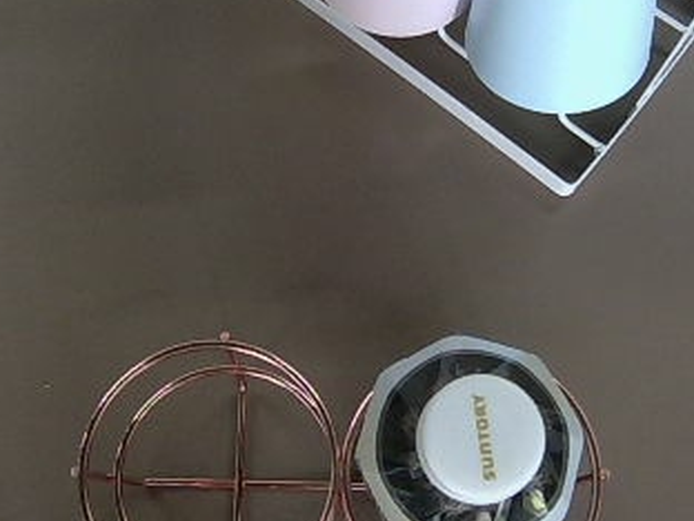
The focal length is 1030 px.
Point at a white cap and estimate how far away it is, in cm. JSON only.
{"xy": [481, 428], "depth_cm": 34.5}
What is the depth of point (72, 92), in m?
0.508
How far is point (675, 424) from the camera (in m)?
0.466
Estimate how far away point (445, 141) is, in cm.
50.5
